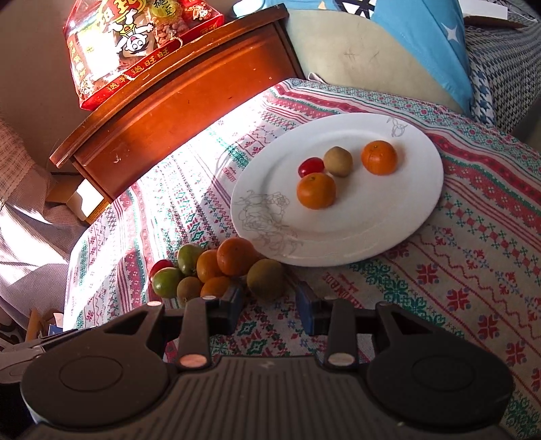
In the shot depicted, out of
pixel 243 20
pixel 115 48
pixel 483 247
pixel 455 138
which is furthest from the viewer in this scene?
pixel 115 48

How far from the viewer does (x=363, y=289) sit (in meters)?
0.150

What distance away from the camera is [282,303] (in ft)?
0.562

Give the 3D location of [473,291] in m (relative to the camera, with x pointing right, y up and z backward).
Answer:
(0.127, -0.039, -0.113)

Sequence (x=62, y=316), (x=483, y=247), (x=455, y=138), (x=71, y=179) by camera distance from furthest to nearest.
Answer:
1. (x=71, y=179)
2. (x=62, y=316)
3. (x=455, y=138)
4. (x=483, y=247)

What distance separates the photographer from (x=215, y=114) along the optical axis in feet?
1.345

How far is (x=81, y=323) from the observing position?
253mm

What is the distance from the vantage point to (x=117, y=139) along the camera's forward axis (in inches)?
13.96

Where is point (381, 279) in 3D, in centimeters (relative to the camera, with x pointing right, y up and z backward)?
(7.4, -3.3, -14.8)

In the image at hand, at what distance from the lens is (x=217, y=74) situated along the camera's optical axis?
368 millimetres

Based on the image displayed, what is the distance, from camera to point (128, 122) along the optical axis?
0.349 m

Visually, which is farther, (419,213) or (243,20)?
(243,20)

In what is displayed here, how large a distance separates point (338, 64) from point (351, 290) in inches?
14.03

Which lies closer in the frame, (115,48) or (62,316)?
(115,48)

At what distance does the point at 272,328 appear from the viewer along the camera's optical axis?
162 millimetres

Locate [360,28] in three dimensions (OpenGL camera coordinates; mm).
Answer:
(122, 258, -234)

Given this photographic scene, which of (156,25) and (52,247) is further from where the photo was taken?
(52,247)

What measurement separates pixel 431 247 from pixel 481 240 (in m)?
0.041

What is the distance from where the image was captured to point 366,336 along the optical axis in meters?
0.121

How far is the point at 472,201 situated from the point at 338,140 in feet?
0.512

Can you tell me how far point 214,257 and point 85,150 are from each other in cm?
34.2

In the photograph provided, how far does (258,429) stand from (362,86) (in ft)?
1.353

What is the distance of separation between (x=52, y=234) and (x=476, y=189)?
2.385 feet
